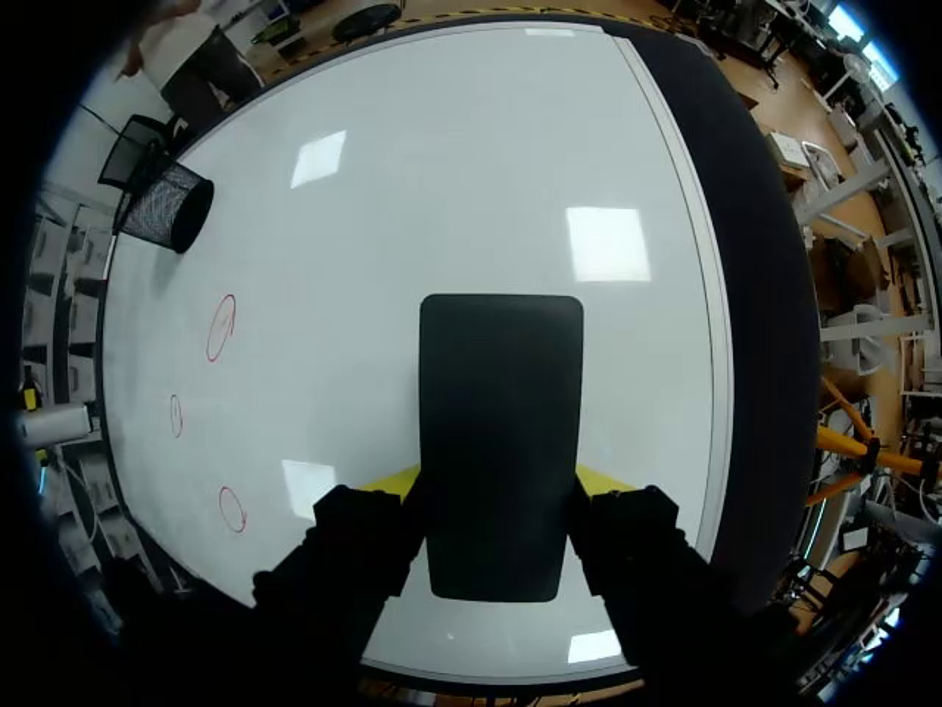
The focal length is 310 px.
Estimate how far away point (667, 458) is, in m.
0.147
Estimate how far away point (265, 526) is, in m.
0.167
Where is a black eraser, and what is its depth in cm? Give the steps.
Pixel: (498, 444)
Opposite edges: (420, 441), (576, 453)
Span in the image = √((576 − 420)² + (453 − 441)²) = 156 px
Actual span ≈ 4.8 cm
Distance from the camera = focal length × actual span / span in the image = 310 × 4.8 / 156 = 9.5 cm
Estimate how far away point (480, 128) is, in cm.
16.0
